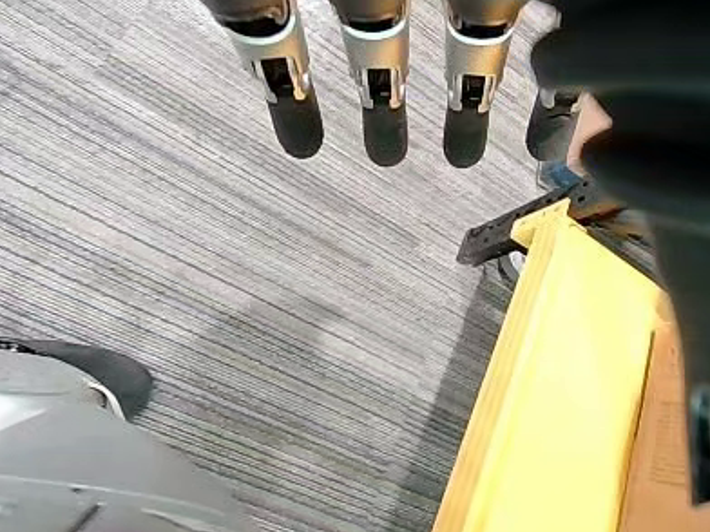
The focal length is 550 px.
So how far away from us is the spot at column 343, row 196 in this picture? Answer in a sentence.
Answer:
The estimated depth of the spot at column 343, row 196 from the camera is 0.68 metres.
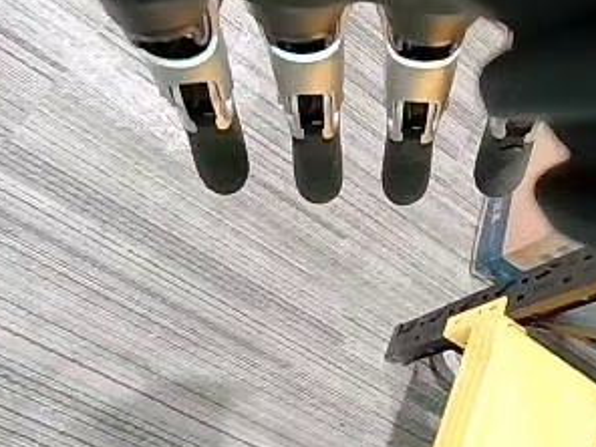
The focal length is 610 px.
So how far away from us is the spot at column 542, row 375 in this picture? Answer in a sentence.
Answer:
The estimated depth of the spot at column 542, row 375 from the camera is 0.54 metres.
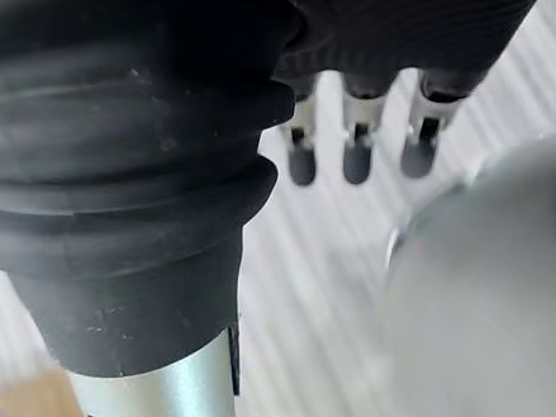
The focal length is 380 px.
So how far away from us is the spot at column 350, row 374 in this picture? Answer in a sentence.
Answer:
The estimated depth of the spot at column 350, row 374 from the camera is 0.63 metres.
